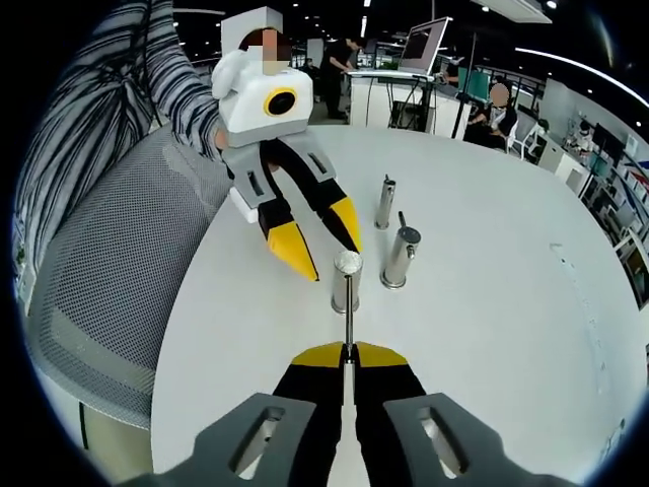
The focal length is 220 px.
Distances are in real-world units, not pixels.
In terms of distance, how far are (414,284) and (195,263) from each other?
25.6 cm

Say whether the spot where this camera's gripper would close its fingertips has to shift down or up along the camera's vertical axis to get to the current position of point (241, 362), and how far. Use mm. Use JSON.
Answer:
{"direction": "down", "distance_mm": 38}

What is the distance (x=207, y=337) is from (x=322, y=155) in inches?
8.16

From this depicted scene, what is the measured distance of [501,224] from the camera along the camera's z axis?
0.28m

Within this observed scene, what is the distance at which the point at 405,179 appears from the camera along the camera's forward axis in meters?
0.35

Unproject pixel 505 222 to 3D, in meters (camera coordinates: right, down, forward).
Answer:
(0.287, -0.043, 0.284)

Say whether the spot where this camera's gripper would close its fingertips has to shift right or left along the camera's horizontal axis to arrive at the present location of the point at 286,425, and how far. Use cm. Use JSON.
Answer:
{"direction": "left", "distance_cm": 1.9}

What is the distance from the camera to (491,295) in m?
0.20

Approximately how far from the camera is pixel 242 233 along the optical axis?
25.6 centimetres

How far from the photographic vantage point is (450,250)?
0.24m

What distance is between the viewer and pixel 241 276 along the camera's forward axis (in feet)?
0.70

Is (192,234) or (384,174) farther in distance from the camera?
(384,174)

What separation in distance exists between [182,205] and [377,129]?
0.52 meters

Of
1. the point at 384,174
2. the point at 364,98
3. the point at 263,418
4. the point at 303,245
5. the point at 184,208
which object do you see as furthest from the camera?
the point at 364,98

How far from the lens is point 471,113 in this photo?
1645 mm

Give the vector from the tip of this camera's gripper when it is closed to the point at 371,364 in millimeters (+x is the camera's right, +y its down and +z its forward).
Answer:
(11, -10, -42)

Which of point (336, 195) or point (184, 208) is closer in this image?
point (336, 195)

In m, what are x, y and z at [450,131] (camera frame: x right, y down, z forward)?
(1.115, -1.151, 1.677)

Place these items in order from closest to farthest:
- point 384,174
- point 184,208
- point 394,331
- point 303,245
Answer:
point 303,245 → point 394,331 → point 184,208 → point 384,174

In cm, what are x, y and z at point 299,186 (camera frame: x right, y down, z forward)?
(-3.6, -5.9, 19.6)

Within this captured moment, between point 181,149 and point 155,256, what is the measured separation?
0.564 ft

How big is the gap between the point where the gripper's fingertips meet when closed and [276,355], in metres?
0.07

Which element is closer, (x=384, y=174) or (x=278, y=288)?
(x=278, y=288)

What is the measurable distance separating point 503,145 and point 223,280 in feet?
8.60

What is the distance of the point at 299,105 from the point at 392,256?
0.503ft

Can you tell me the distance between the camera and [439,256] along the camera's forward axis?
236 mm

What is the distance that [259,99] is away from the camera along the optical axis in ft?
0.40
